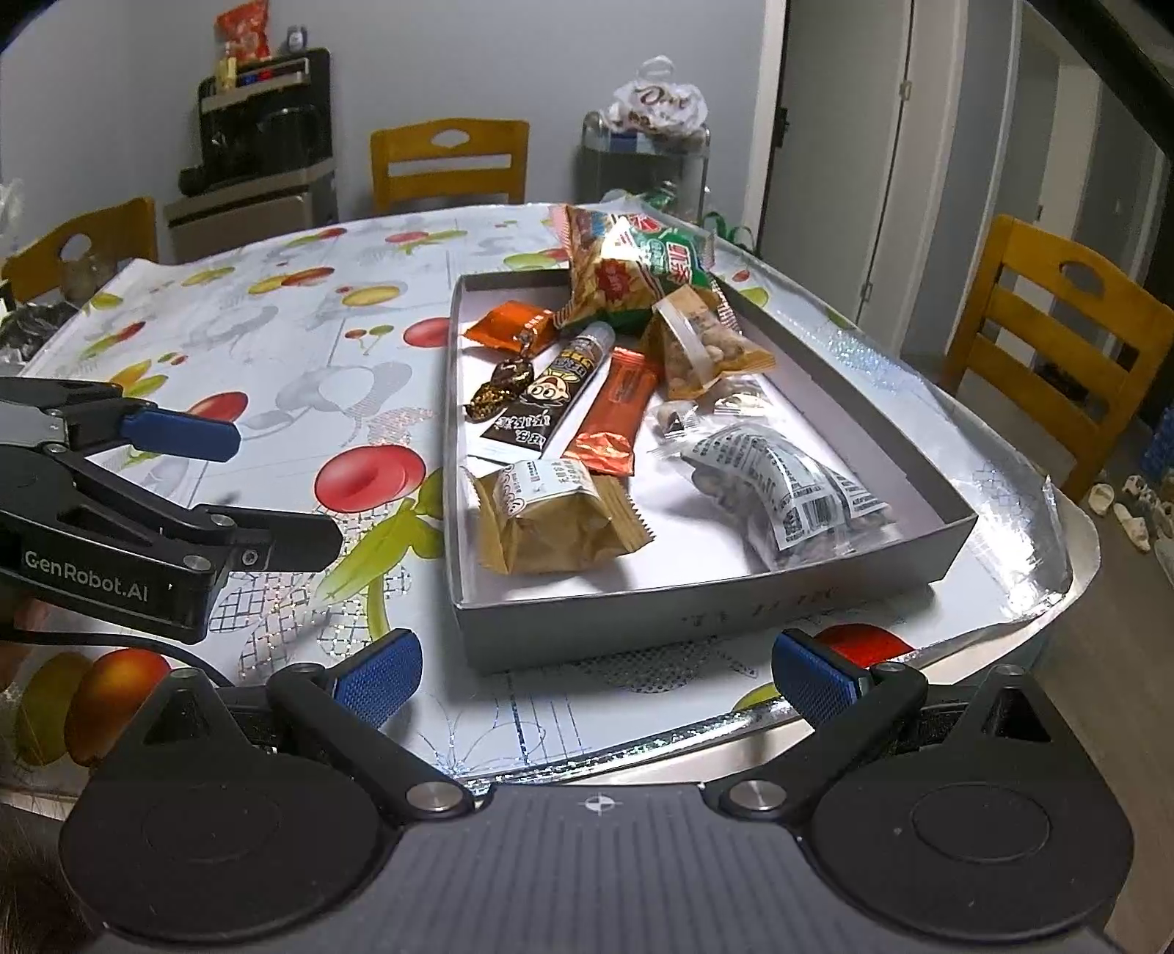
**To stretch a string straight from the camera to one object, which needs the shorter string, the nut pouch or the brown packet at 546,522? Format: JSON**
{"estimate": "the brown packet"}

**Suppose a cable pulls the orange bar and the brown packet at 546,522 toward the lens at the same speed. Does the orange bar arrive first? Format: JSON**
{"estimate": "no"}

